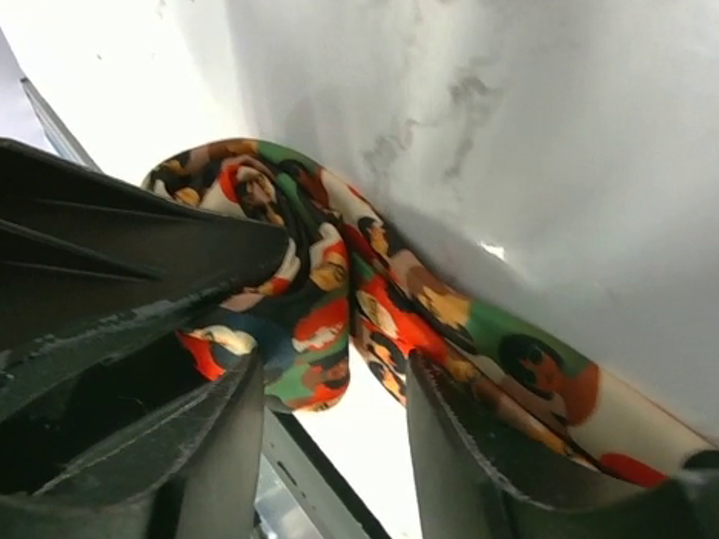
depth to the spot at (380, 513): 29.1 centimeters
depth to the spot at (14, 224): 13.8 centimeters
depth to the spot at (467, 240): 12.0 centimeters
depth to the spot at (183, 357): 17.7 centimeters
